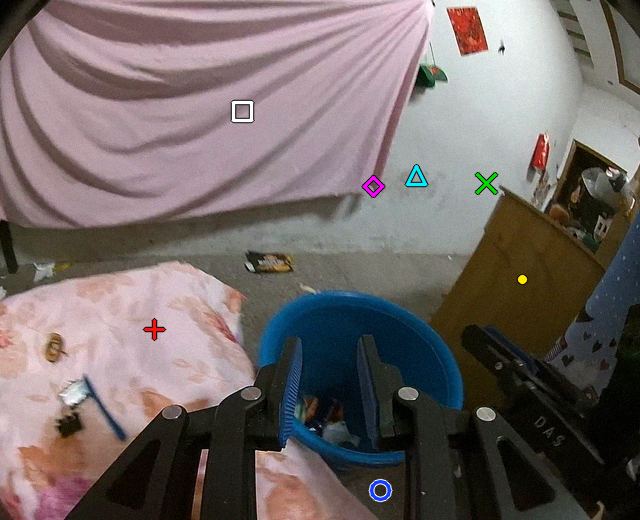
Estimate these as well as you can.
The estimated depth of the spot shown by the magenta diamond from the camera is 116 cm.
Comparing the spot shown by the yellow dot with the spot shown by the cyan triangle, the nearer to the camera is the spot shown by the yellow dot.
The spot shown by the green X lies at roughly 166 cm from the camera.
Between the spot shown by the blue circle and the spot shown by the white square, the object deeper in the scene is the spot shown by the white square.
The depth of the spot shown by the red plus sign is 21 cm.
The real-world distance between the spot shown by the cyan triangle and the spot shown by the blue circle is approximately 145 cm.
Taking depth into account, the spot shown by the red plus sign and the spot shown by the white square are 85 cm apart.
